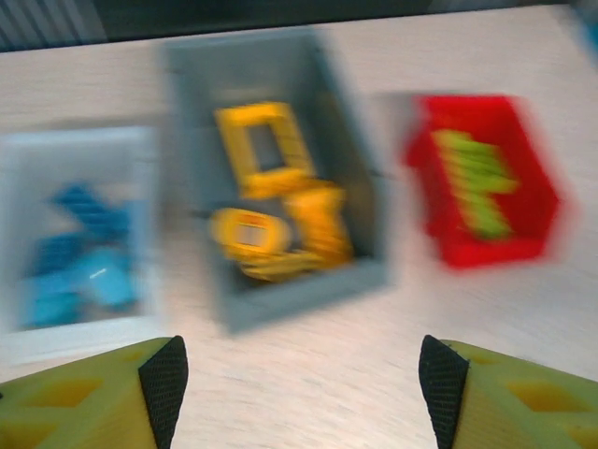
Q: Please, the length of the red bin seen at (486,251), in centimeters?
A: 18.1 centimeters
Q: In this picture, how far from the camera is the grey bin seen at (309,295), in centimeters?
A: 30.1 centimeters
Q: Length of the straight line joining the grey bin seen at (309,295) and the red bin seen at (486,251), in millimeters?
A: 183 millimeters
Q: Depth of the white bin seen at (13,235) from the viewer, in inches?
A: 11.1 inches
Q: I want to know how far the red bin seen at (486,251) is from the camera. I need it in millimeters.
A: 351 millimeters
